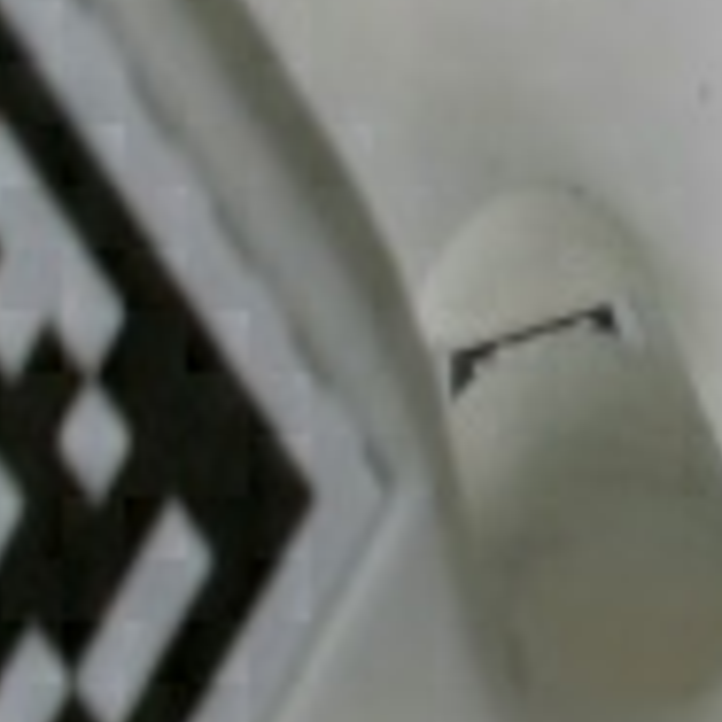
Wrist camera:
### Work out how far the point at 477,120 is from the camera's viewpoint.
around 18 cm

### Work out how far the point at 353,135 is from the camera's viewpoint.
around 18 cm

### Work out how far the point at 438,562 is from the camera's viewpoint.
around 6 cm

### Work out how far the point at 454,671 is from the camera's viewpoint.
around 6 cm

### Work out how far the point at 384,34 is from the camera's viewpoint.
around 18 cm

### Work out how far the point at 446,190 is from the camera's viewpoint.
around 18 cm

